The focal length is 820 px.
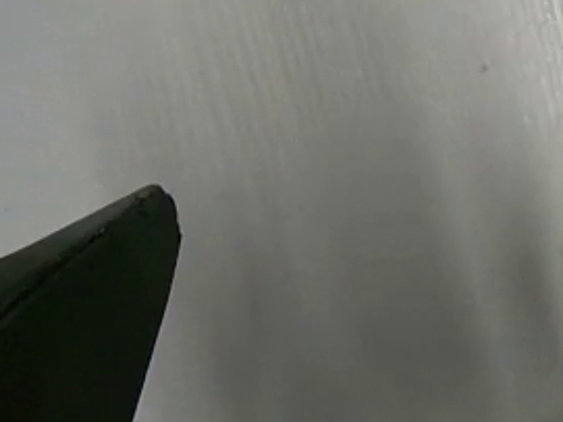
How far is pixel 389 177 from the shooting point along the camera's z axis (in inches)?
10.57

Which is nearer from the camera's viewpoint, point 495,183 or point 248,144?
point 495,183

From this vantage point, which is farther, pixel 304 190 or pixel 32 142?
pixel 32 142

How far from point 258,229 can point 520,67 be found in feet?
0.338

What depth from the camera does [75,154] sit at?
299 millimetres

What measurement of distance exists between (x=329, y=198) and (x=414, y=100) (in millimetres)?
43

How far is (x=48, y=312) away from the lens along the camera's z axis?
109 millimetres

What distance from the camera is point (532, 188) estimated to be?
25.5cm

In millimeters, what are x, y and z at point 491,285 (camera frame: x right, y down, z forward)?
(68, 25, 263)

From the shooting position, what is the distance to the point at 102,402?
0.128 m

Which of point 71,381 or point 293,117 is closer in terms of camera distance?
point 71,381

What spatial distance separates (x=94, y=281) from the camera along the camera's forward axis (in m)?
0.123

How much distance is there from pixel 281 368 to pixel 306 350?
11 mm

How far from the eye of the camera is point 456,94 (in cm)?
25.9

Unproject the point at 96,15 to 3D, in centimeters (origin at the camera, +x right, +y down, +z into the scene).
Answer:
(-6.3, -6.8, 29.1)

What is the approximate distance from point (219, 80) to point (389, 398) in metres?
0.121

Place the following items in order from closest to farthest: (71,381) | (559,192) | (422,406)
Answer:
(71,381)
(559,192)
(422,406)

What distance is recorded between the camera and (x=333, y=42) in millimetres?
269

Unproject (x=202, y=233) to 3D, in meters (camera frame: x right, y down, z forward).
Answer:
(-0.026, 0.007, 0.289)

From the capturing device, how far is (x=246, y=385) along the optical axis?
29.0 cm

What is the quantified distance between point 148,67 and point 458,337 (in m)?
0.139

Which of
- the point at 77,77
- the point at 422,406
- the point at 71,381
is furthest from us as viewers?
the point at 77,77
